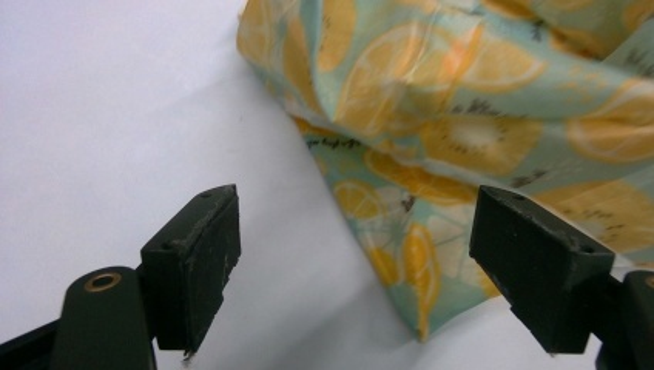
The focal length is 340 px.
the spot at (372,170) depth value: 165 mm.
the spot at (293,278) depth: 149 mm.
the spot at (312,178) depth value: 174 mm.
